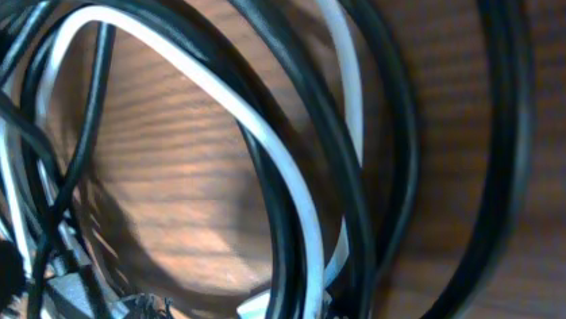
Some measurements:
Compute the depth of the point at (184, 102) in camera coordinates. Roughly is fine.

Around 11 cm.

I need to know which of the point at (345, 134) and the point at (66, 195) is farther from the camera.

The point at (66, 195).

Estimate how far from the lens the point at (192, 160) is. Roughly is fine.

It's about 11 cm away.

